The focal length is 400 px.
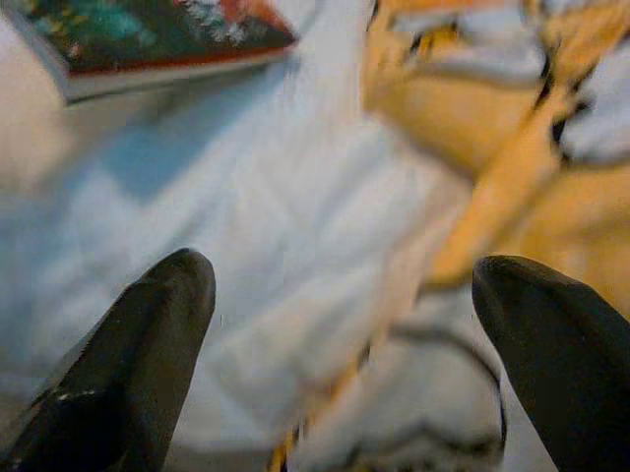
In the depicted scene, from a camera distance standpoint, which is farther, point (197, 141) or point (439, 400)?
point (197, 141)

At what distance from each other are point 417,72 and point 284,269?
14.4 cm

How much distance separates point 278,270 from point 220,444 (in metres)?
0.106

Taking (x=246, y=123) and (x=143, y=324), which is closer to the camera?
(x=143, y=324)

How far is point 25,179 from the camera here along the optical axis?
254 mm

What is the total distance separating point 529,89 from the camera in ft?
0.720

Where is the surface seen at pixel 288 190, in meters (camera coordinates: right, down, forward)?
(-0.016, -0.027, 0.237)

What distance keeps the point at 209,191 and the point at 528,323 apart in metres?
0.196

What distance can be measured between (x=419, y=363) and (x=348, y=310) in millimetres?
44

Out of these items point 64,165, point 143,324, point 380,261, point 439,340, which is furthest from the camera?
point 64,165

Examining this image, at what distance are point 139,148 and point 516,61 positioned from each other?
24.2cm

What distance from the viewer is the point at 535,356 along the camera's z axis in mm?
79

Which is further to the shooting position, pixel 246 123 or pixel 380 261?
pixel 246 123

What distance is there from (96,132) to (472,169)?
0.812ft

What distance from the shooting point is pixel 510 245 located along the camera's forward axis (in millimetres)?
187

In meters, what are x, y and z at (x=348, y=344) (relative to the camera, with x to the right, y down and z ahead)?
(0.017, 0.056, 0.207)

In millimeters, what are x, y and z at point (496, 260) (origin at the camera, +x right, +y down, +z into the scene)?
(44, 6, 97)

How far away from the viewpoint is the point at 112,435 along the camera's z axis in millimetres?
59

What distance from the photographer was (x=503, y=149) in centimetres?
20.8

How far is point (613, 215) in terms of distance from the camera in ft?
0.574

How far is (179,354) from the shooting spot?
0.253 feet

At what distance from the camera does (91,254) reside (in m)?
0.224

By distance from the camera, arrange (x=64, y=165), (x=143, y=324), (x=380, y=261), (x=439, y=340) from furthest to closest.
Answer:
(x=64, y=165)
(x=380, y=261)
(x=439, y=340)
(x=143, y=324)
